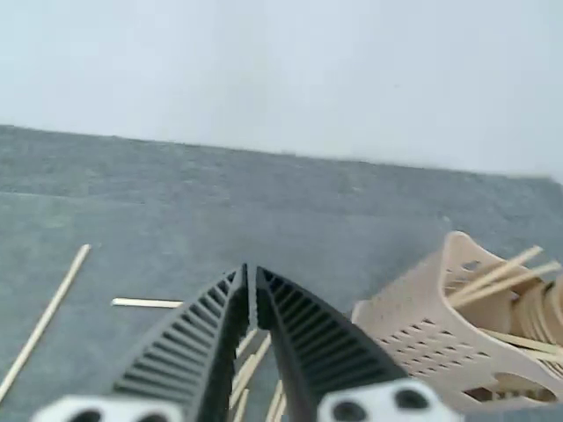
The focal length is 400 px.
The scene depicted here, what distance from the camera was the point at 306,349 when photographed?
0.09m

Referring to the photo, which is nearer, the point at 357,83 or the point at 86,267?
the point at 86,267

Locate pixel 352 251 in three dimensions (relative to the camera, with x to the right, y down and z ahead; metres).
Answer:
(0.085, 0.047, 0.434)

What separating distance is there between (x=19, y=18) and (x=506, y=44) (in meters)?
0.50

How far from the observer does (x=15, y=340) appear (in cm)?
29.1

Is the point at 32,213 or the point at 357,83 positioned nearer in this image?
the point at 32,213

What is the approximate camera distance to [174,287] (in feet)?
1.13

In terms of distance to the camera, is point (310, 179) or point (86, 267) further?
point (310, 179)

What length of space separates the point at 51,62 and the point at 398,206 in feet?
1.32

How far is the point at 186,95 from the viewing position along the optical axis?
43.6cm

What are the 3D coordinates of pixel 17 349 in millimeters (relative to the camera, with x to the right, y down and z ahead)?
(-186, 103, 289)

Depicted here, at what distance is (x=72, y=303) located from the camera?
312mm

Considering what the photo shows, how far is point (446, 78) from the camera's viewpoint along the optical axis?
47.4 cm

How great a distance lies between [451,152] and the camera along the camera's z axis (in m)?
0.57

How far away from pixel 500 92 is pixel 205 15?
0.37 meters

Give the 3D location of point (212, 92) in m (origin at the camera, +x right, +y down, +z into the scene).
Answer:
(-0.068, -0.126, 0.441)

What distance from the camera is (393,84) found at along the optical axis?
470 mm

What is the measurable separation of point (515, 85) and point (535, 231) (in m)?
0.22

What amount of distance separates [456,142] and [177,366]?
0.56 meters

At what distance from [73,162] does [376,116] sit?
0.35 m

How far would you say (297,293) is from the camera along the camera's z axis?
11.5 centimetres
